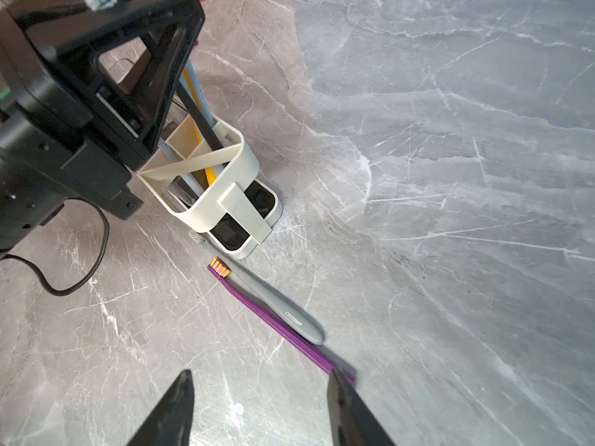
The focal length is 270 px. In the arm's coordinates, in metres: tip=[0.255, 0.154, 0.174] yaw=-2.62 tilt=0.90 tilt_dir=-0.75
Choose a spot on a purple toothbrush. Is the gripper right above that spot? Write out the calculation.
Purple toothbrush: at (306, 347)
Going straight down, the gripper lands at: (322, 364)
Gap right in the image ≈ -0.014 m
Gap up in the image ≈ 0.012 m
Image right, in the arm's axes = (cos(yaw), sin(yaw)) = (cos(-2.62), sin(-2.62)) = (-0.867, -0.498)
Image up, in the arm's axes = (-sin(yaw), cos(yaw)) = (0.498, -0.867)
Move = gap right × image right + gap up × image up = -0.014 × (-0.867, -0.498) + 0.012 × (0.498, -0.867) = (0.018, -0.003) m
Target = tip + move = (0.255, 0.154) + (0.018, -0.003) = (0.273, 0.151) m
Length of the move = √(0.018² + (-0.003)²) = 0.018 m
Lined up (within 0.02 m)? 0.018 < 0.02, so yes
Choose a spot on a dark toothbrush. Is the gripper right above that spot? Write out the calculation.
Dark toothbrush: at (199, 117)
Going straight down, the gripper lands at: (322, 364)
Gap right in the image ≈ -0.061 m
Gap up in the image ≈ 0.159 m
Image right, in the arm's axes = (cos(yaw), sin(yaw)) = (cos(-2.62), sin(-2.62)) = (-0.867, -0.498)
Image up, in the arm's axes = (-sin(yaw), cos(yaw)) = (0.498, -0.867)
Move = gap right × image right + gap up × image up = -0.061 × (-0.867, -0.498) + 0.159 × (0.498, -0.867) = (0.132, -0.107) m
Target = tip + move = (0.255, 0.154) + (0.132, -0.107) = (0.387, 0.047) m
Length of the move = √(0.132² + (-0.107)²) = 0.170 m
Lined up (within 0.02 m)? 0.170 ≥ 0.02, so no
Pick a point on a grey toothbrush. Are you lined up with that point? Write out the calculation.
Grey toothbrush: at (271, 304)
Going straight down, the gripper lands at: (322, 364)
Gap right in the image ≈ -0.047 m
Gap up in the image ≈ 0.049 m
Image right, in the arm's axes = (cos(yaw), sin(yaw)) = (cos(-2.62), sin(-2.62)) = (-0.867, -0.498)
Image up, in the arm's axes = (-sin(yaw), cos(yaw)) = (0.498, -0.867)
Move = gap right × image right + gap up × image up = -0.047 × (-0.867, -0.498) + 0.049 × (0.498, -0.867) = (0.065, -0.019) m
Target = tip + move = (0.255, 0.154) + (0.065, -0.019) = (0.320, 0.135) m
Length of the move = √(0.065² + (-0.019)²) = 0.068 m
Lined up (within 0.02 m)? 0.068 ≥ 0.02, so no
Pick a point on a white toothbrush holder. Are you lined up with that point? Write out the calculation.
White toothbrush holder: at (238, 172)
Going straight down, the gripper lands at: (322, 364)
Gap right in the image ≈ -0.044 m
Gap up in the image ≈ 0.134 m
Image right, in the arm's axes = (cos(yaw), sin(yaw)) = (cos(-2.62), sin(-2.62)) = (-0.867, -0.498)
Image up, in the arm's axes = (-sin(yaw), cos(yaw)) = (0.498, -0.867)
Move = gap right × image right + gap up × image up = -0.044 × (-0.867, -0.498) + 0.134 × (0.498, -0.867) = (0.105, -0.094) m
Target = tip + move = (0.255, 0.154) + (0.105, -0.094) = (0.360, 0.060) m
Length of the move = √(0.105² + (-0.094)²) = 0.141 m
Lined up (within 0.02 m)? 0.141 ≥ 0.02, so no
